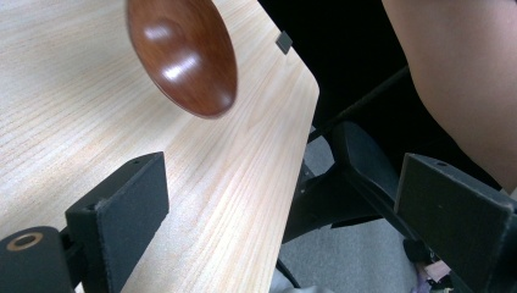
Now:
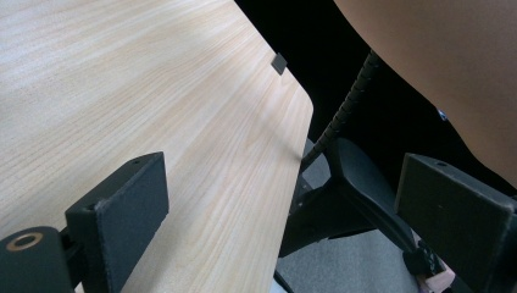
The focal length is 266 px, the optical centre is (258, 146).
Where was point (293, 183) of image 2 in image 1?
[298, 167]
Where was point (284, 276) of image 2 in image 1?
[285, 262]
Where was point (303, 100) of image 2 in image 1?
[308, 82]
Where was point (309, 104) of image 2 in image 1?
[315, 87]
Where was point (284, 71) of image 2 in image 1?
[289, 51]
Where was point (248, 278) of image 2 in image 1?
[248, 269]
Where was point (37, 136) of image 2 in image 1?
[6, 108]
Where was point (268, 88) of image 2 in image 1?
[273, 67]
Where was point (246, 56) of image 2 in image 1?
[249, 32]
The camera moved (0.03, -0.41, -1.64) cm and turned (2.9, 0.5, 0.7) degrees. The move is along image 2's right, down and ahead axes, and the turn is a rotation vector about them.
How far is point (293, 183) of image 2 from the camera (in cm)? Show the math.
In image 1: (298, 167)
Lens distortion: small
Corrected for the turn = (298, 167) rotated by (-2.9, -0.5, -0.7) degrees = (296, 180)
Disparity in x = 296 - 293 = 3 px, too small to triangulate
Depth ~ 26.4 cm
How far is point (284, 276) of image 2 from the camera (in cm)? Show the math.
In image 1: (285, 262)
Lens distortion: small
Corrected for the turn = (285, 262) rotated by (-2.9, -0.5, -0.7) degrees = (285, 278)
Disparity in y = 278 - 276 = 2 px, too small to triangulate
Depth ~ 102.7 cm
